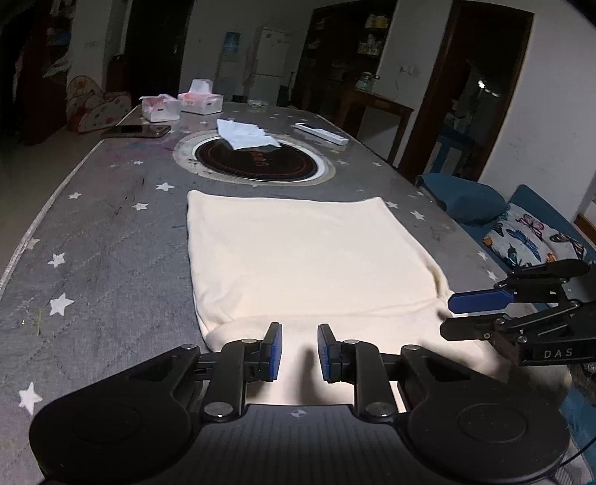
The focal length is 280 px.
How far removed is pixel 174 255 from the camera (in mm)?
249

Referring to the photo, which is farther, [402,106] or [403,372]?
[402,106]

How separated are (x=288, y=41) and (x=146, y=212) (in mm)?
4665

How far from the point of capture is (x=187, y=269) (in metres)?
0.239

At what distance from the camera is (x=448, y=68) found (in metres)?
1.755

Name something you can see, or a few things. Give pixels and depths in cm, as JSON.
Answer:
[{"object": "phone", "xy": [138, 130], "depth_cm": 50.7}, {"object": "table", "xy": [112, 231], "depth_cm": 25.2}, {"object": "white remote", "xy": [322, 133], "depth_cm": 69.4}, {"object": "white cloth", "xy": [246, 134], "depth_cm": 58.2}, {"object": "cream garment", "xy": [306, 257], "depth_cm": 28.1}, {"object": "round black hotplate", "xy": [257, 160], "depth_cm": 48.7}]

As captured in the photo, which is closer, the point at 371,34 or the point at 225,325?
the point at 225,325

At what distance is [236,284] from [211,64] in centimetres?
494.8

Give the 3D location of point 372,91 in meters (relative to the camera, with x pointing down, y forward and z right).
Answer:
(-1.804, 2.461, 0.771)

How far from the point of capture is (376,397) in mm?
65

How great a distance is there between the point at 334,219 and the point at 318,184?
12.1cm

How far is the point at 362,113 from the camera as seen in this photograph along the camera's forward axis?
2.838 m

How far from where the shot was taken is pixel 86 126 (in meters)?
2.152

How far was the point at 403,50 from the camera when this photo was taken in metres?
2.077

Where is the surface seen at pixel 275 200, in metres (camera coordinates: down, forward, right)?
(-0.079, 0.353, -0.032)

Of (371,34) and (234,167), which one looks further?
(371,34)

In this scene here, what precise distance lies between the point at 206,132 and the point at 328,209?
0.393 m

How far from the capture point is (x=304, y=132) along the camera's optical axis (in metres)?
0.714
